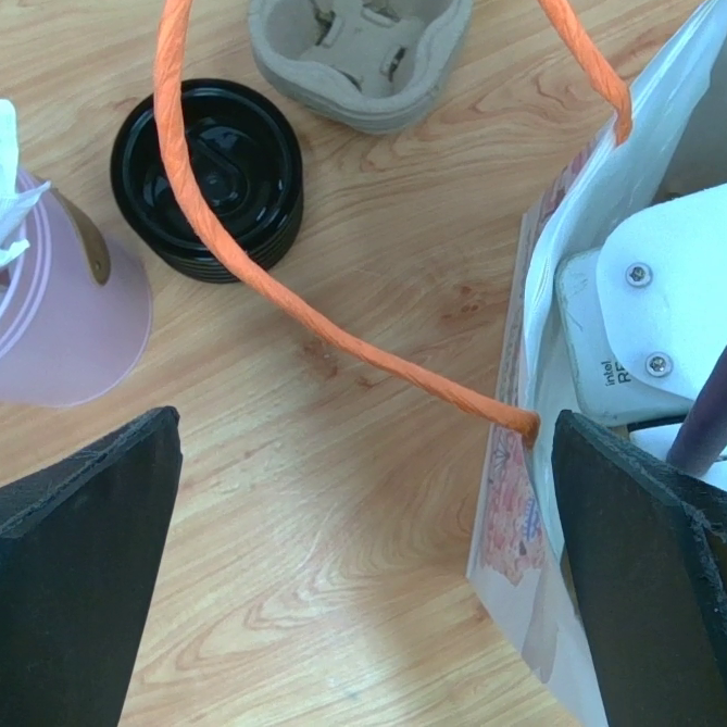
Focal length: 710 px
Estimate how much forward motion is left before the fingertips draw level with the pink cup. (in cm) A rough figure will do. Write numbers in words. -> eleven centimetres
gripper to the pink cup: go left or go right? -> left
